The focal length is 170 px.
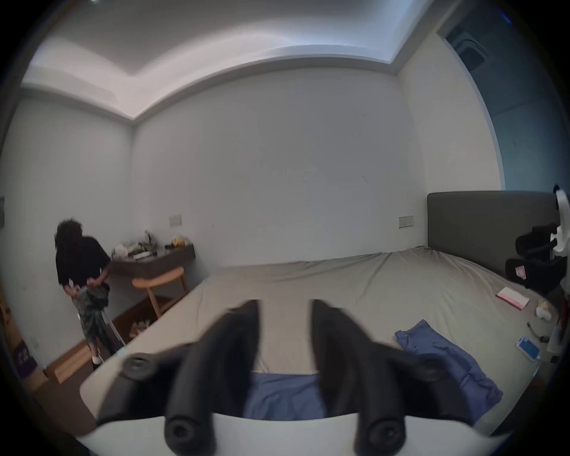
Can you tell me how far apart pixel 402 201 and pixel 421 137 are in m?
0.701

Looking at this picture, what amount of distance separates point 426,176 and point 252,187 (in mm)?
1630

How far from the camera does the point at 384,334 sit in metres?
0.469

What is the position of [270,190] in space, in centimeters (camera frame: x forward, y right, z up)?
(135.4, -12.3, 31.6)

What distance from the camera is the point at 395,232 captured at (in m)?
1.299

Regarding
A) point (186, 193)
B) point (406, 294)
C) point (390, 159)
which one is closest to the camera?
point (406, 294)

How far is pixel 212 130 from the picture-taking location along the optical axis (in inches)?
52.13

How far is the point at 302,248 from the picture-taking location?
1.395 m

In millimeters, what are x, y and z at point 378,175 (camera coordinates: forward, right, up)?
(1251, 798, 450)

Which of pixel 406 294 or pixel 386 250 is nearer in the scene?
pixel 406 294

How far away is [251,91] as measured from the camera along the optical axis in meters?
1.241

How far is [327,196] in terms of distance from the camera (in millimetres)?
1320

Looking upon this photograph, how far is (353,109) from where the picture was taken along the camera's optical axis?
3.892 ft

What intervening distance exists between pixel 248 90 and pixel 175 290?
196.8 centimetres

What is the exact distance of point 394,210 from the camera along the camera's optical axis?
1.273 meters

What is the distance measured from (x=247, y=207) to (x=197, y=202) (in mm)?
499

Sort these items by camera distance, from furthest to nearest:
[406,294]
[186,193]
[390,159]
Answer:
1. [186,193]
2. [390,159]
3. [406,294]

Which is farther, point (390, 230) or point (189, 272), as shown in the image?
point (189, 272)

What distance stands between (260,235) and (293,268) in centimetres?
39.7

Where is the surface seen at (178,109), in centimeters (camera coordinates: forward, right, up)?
(131.4, -118.3, 133.1)

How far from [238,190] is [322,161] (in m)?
0.739

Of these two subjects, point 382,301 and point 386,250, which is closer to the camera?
point 382,301

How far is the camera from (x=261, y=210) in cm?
138.2
